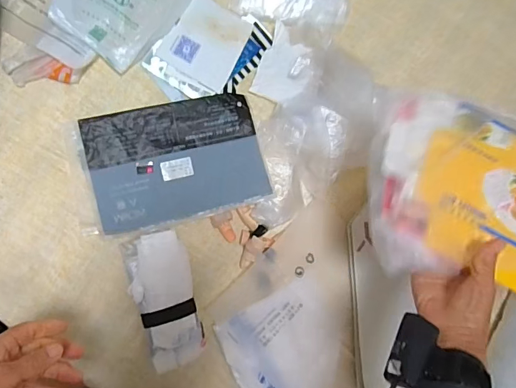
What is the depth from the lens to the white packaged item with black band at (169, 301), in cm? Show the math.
Edges: (150, 233), (177, 367)
Physical size across the line of sight ~ 20.9 cm
Apparent size = sqrt((177 - 150)**2 + (367 - 233)**2) = 137 px
Focal length ~ 420 px
Distance from the camera = focal length * physical size / apparent size = 420 * 20.9 / 137 = 64.1 cm
